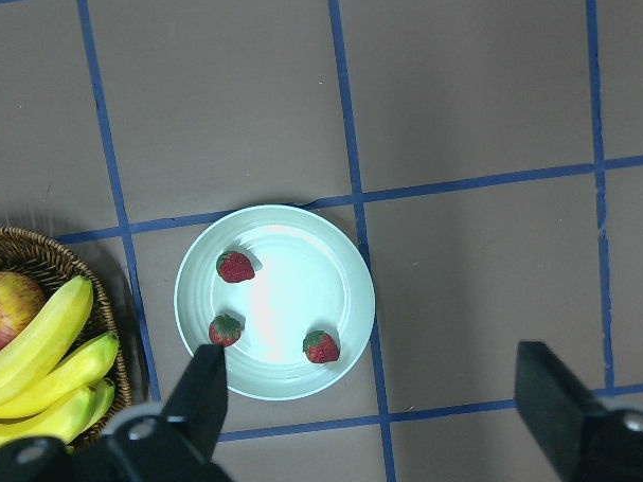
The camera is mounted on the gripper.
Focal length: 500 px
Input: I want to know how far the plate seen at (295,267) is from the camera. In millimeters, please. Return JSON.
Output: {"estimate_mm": 497}
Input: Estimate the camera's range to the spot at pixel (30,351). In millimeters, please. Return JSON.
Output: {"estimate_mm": 446}
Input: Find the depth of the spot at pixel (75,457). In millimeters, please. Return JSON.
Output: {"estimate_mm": 103}
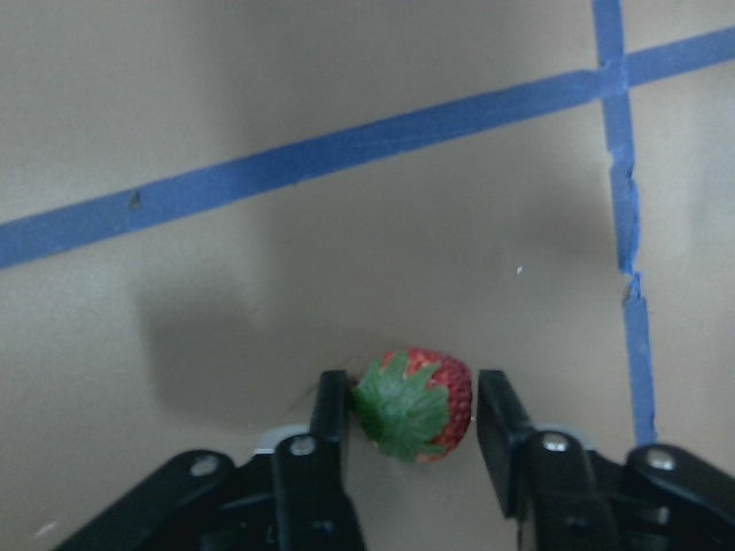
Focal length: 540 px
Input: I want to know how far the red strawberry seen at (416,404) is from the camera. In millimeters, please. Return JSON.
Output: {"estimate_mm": 143}
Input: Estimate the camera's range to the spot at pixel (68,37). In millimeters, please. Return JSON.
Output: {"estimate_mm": 116}
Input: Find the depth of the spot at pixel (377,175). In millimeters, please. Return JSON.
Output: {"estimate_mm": 144}
